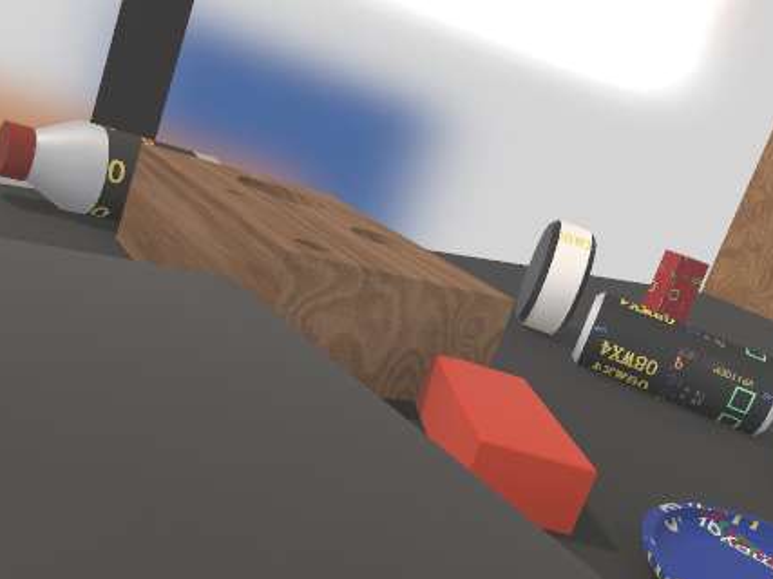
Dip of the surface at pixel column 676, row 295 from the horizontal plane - 89 degrees
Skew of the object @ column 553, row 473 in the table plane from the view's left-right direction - 83 degrees
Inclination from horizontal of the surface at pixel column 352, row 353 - 90 degrees
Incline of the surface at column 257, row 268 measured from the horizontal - 90 degrees
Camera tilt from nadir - 79 degrees
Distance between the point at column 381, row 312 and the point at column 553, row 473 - 10 centimetres
